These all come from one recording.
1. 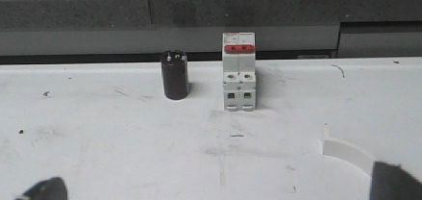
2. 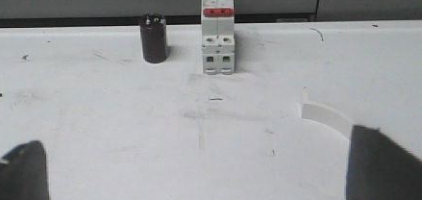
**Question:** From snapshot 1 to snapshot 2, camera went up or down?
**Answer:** down

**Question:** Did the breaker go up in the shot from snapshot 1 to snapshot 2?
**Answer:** yes

